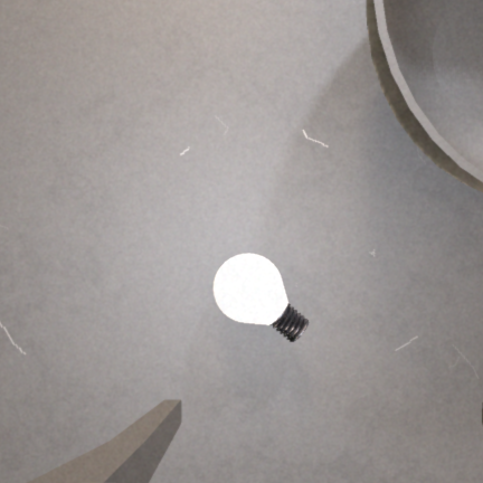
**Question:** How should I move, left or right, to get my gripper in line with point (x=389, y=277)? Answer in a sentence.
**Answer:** To center on point (x=389, y=277), the arm must translate right.

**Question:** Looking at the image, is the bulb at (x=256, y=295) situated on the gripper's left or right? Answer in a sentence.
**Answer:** Aligning the TCP with the bulb at (x=256, y=295) requires a shift to the left.

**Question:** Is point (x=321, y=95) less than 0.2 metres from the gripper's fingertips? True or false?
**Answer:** true

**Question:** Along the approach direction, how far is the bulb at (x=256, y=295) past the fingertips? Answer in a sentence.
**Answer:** The forward distance from the fingertips along the tool axis to the bulb at (x=256, y=295) is 2.8 centimetres.

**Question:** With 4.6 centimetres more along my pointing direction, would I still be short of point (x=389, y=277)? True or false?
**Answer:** true

